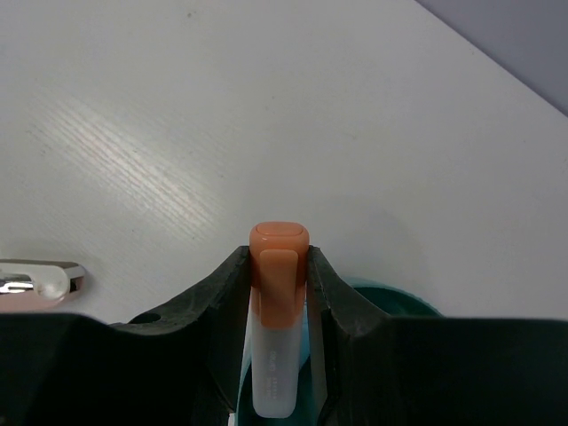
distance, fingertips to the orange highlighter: 0.02 m.
